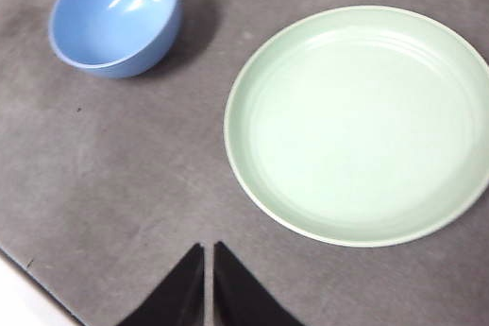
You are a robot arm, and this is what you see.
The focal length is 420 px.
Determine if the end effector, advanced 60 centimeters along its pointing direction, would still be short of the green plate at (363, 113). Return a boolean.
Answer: false
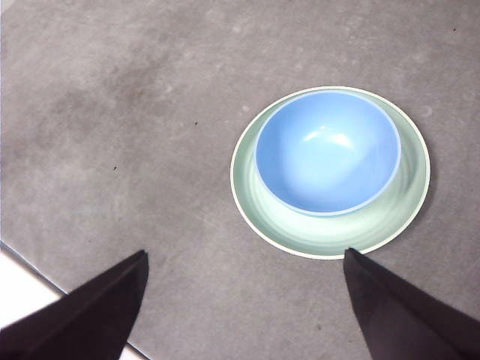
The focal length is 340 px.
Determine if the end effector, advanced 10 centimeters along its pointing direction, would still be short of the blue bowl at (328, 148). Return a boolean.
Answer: true
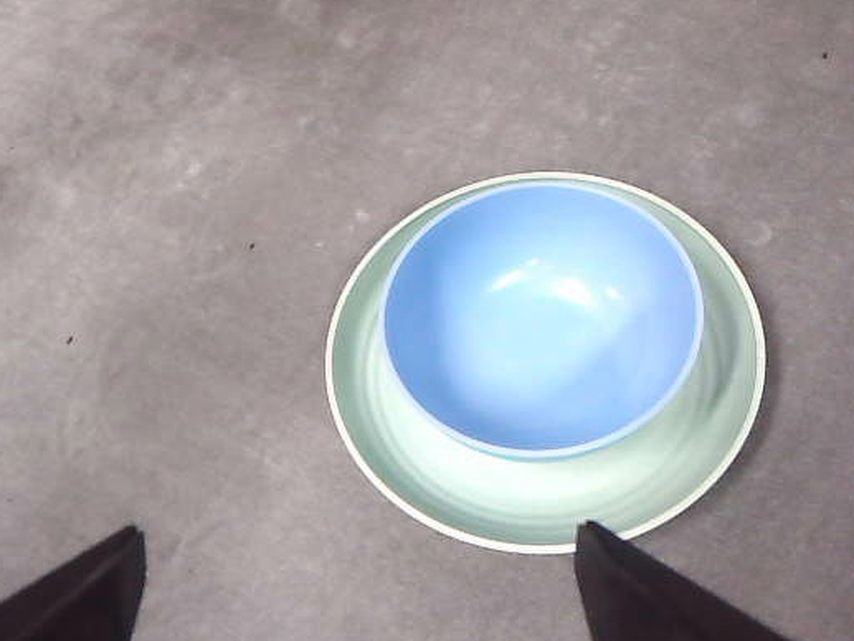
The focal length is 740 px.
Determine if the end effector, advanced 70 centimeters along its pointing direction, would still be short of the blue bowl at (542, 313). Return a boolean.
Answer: false
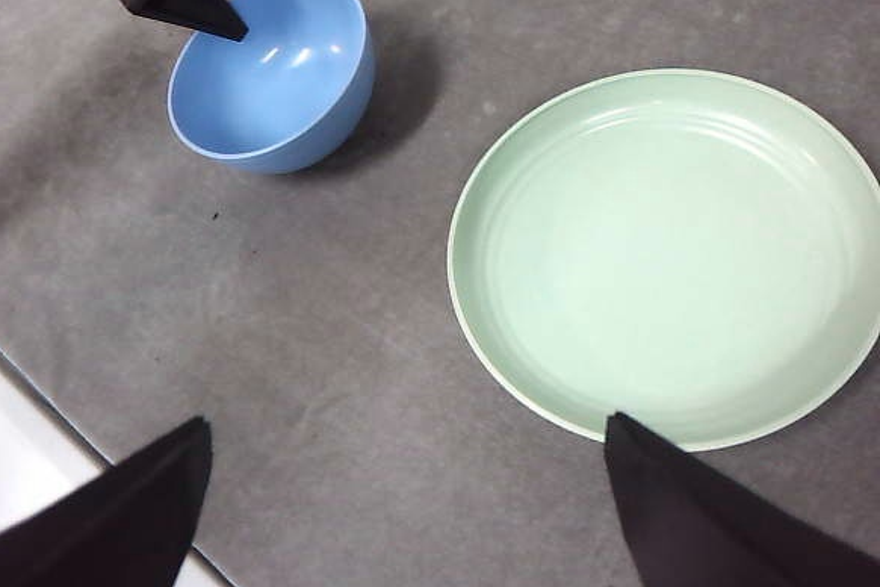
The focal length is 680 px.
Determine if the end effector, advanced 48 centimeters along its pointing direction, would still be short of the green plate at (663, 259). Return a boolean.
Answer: false
